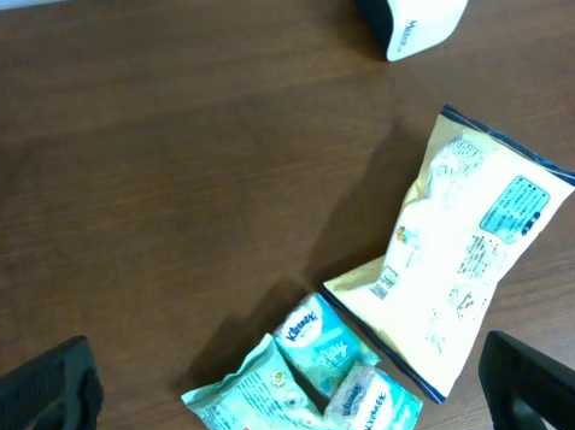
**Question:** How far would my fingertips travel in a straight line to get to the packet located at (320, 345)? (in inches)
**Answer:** around 8.6 in

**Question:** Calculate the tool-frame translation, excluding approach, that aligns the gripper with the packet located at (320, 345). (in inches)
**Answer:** 0.9 in to the right and 5.9 in down

